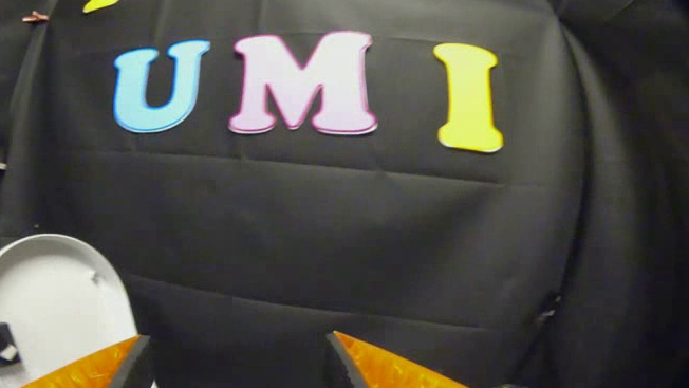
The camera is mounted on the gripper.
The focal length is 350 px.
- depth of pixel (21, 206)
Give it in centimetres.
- approx. 84.8 cm
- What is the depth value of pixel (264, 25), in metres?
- approx. 0.862 m
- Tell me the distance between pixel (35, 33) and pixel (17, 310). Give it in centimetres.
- approx. 152.1 cm
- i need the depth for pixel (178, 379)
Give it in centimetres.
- approx. 72.2 cm
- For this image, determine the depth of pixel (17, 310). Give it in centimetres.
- approx. 30.5 cm
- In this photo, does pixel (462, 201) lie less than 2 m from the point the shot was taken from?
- yes
